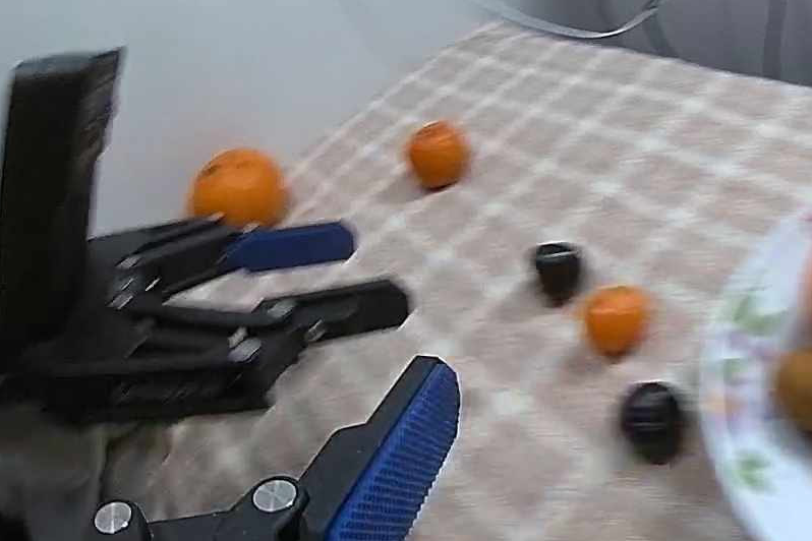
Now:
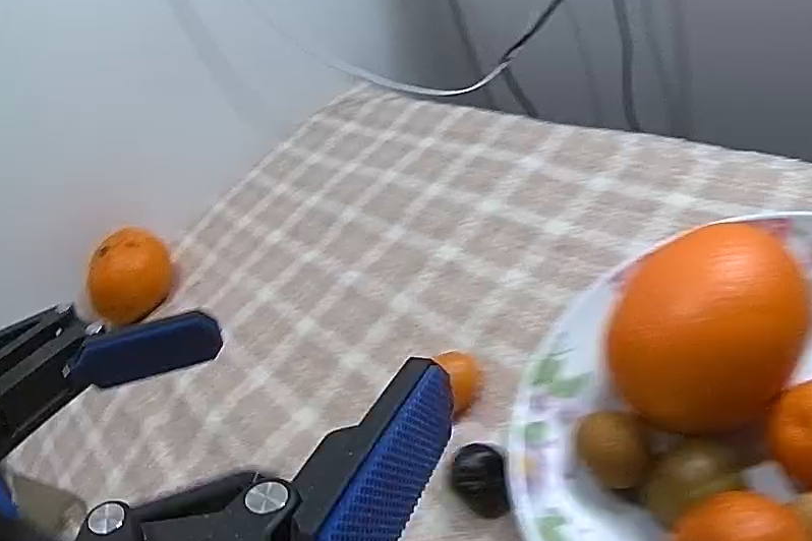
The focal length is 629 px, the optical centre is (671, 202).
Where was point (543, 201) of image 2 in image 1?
[708, 144]
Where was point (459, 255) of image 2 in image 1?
[618, 191]
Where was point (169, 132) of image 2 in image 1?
[291, 55]
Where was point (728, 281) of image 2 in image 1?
out of view
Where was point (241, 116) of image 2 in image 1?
[368, 45]
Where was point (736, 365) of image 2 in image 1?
out of view
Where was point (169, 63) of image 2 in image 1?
out of view
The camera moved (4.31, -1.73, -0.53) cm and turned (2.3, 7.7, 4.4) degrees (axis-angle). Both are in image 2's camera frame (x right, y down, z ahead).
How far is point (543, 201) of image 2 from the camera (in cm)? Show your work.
Match in image 1: (708, 144)
Lens distortion: small
With the camera's turn undone = (708, 144) rotated by (-2.3, -7.7, -4.4) degrees = (620, 170)
Disparity in x = 620 - 543 = 77 px
Pixels from centre = 620 - 671 = -51 px
Depth = (focal length · move right - pixels from centre · move ahead) / disparity = (629 · 4.31 - (-51) · (-0.53)) / 77 = (2710.99 - 27.03) / 77 = 2683.96 / 77 = 34.9 cm
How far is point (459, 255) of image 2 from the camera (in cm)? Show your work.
Match in image 1: (618, 191)
Lens distortion: too large to triangulate
Depth ≈ 31.9 cm
